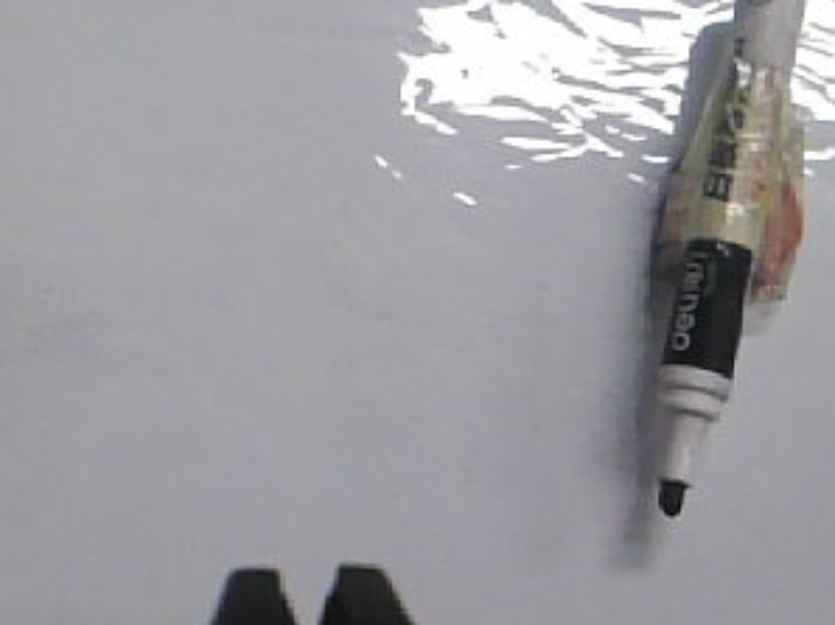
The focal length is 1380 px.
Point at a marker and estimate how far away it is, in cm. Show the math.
Pixel: (735, 189)
Edges: (666, 208), (800, 216)
Apparent size = sqrt((800 - 666)**2 + (216 - 208)**2) = 134 px
Actual size ~ 3.0 cm
Distance from the camera = focal length * actual size / apparent size = 1380 * 3.0 / 134 = 30.9 cm
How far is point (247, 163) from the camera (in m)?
0.322
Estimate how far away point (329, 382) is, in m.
0.304
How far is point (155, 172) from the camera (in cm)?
32.1
